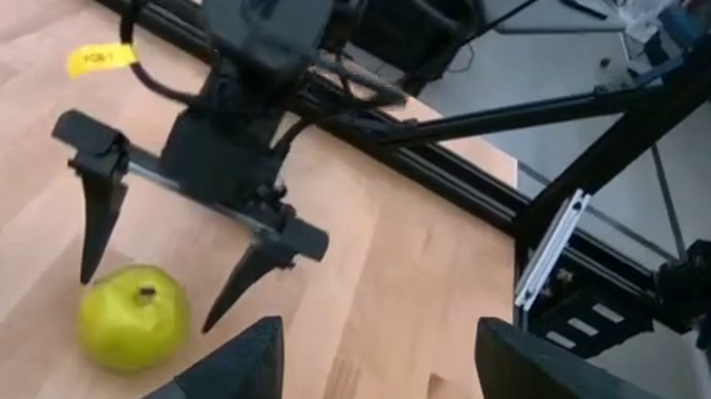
[request] For my lab report, what is the width of the yellow-green round fruit at 133,317? Answer in a sentence.
[reply] The yellow-green round fruit at 133,317 is roughly 7.2 centimeters across.
[request] Tell me the distance from the viewpoint to the yellow-green round fruit at 133,317. Answer in a sentence.
[reply] The camera depth at the yellow-green round fruit at 133,317 is 31.9 centimeters.
